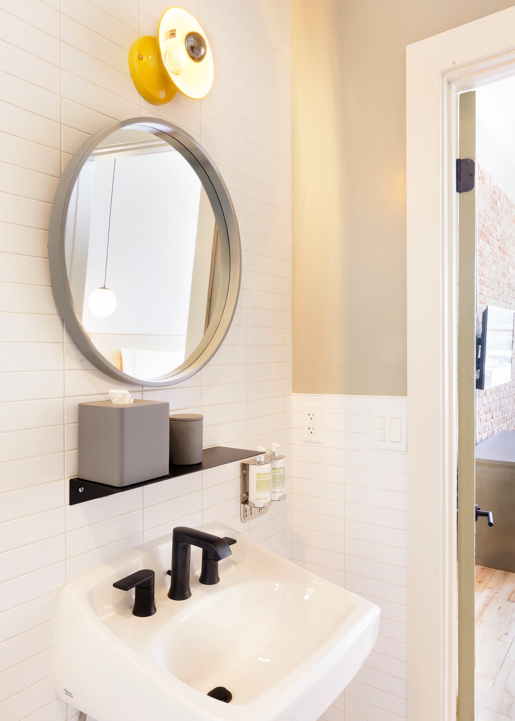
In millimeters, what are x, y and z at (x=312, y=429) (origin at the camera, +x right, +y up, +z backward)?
(179, -225, -1520)

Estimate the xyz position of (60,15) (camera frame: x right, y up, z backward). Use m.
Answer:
(-0.37, 0.64, -0.87)

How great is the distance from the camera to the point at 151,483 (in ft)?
2.80

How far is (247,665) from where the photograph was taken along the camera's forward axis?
95 centimetres

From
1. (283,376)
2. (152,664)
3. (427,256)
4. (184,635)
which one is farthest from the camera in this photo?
(283,376)

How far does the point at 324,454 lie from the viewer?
1.50 metres

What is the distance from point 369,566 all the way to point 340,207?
1098mm

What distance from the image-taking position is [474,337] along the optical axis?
131cm

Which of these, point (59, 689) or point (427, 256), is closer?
point (59, 689)

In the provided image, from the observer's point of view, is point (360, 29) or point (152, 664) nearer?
point (152, 664)

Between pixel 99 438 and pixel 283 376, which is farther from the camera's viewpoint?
pixel 283 376

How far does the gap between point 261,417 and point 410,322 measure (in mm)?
512

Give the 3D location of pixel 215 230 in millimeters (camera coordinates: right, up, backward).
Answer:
(-111, 338, -1219)

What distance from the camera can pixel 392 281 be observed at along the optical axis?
1.35 m

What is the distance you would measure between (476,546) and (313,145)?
134 cm

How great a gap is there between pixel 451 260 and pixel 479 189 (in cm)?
30

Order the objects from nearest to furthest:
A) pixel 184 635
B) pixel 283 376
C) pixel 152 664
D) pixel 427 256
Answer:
pixel 152 664 → pixel 184 635 → pixel 427 256 → pixel 283 376

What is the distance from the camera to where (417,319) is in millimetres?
1288

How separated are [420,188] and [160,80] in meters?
0.72

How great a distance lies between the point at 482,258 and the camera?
1.48 meters

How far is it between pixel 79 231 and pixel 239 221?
1.82 ft

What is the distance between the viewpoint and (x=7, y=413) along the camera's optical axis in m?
0.78

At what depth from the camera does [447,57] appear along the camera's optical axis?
4.03 feet
